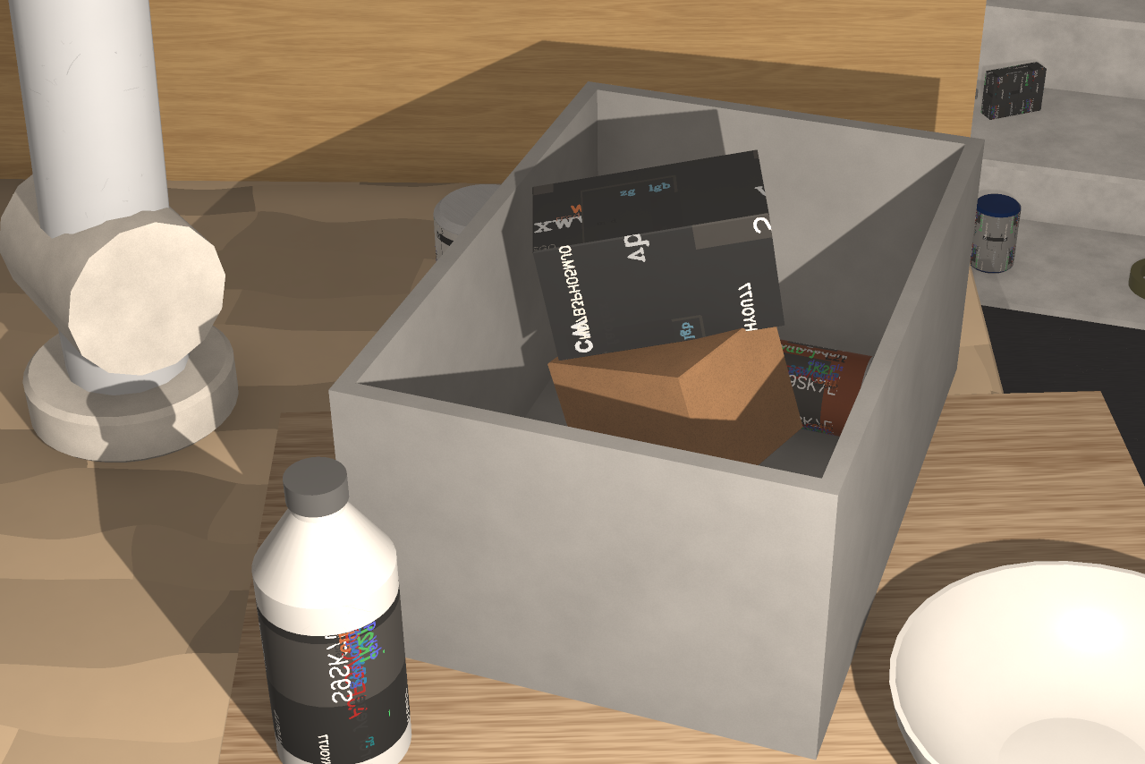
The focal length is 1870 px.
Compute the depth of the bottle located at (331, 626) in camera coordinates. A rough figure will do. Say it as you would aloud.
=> eighty-nine centimetres
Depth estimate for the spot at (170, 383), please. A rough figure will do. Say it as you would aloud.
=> one hundred nineteen centimetres
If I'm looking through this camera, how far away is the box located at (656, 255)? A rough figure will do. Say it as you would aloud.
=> one hundred three centimetres
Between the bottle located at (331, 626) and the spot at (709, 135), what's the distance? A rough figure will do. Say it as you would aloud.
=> forty-seven centimetres
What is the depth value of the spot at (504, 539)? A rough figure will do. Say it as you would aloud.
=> ninety-five centimetres
